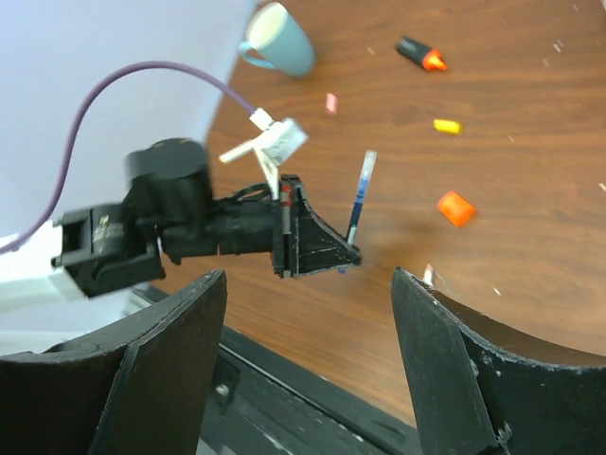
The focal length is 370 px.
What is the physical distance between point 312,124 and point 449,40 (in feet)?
0.779

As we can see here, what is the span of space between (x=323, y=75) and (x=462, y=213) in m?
0.382

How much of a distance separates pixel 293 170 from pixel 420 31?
284mm

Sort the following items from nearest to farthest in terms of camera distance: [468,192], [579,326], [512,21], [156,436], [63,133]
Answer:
1. [156,436]
2. [579,326]
3. [468,192]
4. [512,21]
5. [63,133]

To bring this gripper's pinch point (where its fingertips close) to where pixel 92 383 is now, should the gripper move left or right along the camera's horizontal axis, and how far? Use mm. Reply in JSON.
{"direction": "left", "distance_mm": 33}

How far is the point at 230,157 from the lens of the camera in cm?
73.9

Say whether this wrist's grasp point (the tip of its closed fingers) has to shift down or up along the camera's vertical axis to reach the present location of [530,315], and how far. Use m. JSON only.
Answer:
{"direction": "down", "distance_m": 0.061}

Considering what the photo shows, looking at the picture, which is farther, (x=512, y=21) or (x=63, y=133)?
(x=63, y=133)

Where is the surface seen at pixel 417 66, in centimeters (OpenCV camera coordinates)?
(15.4, -24.0, 53.3)

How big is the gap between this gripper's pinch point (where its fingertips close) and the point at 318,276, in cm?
37.8

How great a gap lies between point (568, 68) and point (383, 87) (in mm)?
236

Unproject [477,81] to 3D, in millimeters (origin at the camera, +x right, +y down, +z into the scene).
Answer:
(212, -193, 468)

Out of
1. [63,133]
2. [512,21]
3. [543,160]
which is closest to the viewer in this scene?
[543,160]

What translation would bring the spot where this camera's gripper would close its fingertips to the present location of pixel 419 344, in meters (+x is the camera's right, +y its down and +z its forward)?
(0.034, 0.015, -0.039)

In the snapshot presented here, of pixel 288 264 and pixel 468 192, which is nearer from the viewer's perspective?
pixel 288 264

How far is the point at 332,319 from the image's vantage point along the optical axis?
49.0 cm

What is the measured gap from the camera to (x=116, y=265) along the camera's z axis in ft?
1.073

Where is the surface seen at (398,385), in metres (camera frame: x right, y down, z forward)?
(0.098, 0.169, 0.413)

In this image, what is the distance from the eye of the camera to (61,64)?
0.648 m

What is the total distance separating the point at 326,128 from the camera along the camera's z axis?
0.608m

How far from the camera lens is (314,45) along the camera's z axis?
0.697m

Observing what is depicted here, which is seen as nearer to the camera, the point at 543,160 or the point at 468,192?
the point at 543,160

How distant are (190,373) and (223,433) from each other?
0.501 metres

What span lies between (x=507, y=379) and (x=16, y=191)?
0.790 meters

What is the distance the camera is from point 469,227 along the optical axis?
1.375 ft

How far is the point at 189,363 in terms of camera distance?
104 millimetres

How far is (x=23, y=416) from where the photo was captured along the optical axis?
49 mm
